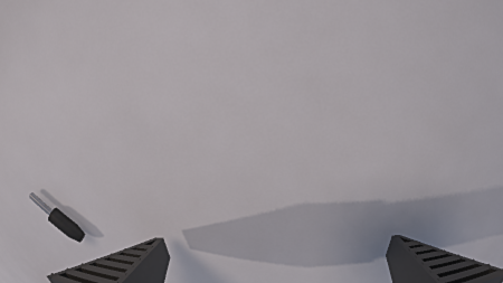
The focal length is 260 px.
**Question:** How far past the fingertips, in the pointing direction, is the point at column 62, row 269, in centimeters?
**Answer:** About 1.0 centimeters, forward only.

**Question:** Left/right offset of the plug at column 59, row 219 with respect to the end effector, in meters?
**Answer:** From here, 0.115 meters left.

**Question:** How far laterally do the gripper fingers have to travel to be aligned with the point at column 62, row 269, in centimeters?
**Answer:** Just about 16.3 centimeters left.

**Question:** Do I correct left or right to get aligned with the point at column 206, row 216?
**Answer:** Left, I think.

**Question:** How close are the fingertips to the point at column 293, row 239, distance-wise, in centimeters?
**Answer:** The fingertips are 0.9 centimeters from the point at column 293, row 239.

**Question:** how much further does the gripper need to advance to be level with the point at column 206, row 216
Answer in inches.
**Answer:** 0.2 inches forward.

